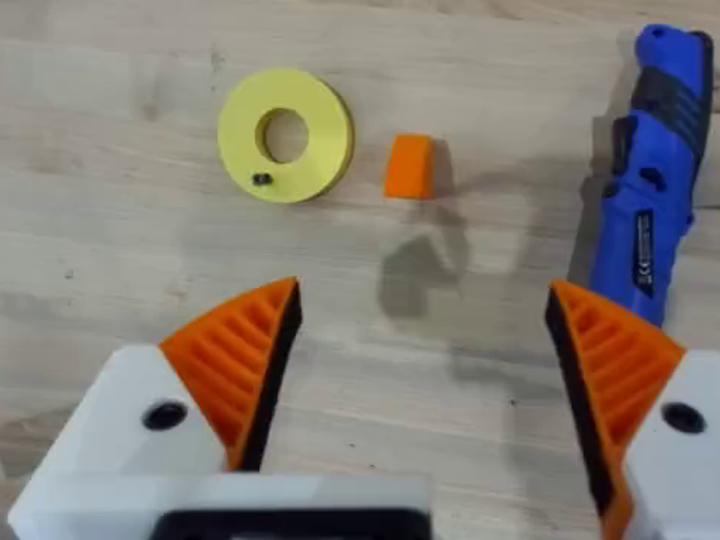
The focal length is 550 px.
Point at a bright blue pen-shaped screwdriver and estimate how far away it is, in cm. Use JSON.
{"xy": [656, 165], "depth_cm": 32.1}
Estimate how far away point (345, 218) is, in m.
0.38
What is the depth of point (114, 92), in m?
0.39
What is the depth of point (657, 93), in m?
0.32
